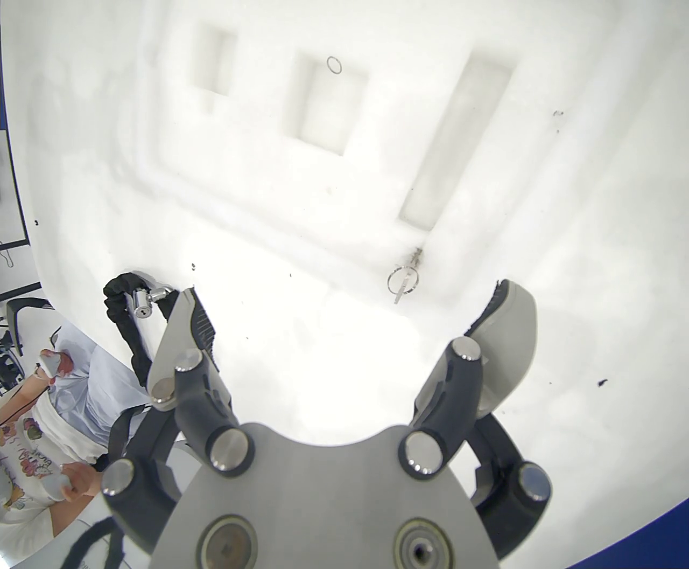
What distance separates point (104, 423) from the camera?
66.8 cm
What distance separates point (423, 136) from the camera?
14.3 cm
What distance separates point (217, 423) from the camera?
6.6 cm
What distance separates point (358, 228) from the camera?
17.5 cm
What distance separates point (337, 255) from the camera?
18.7 cm
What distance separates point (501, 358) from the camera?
7.9 cm
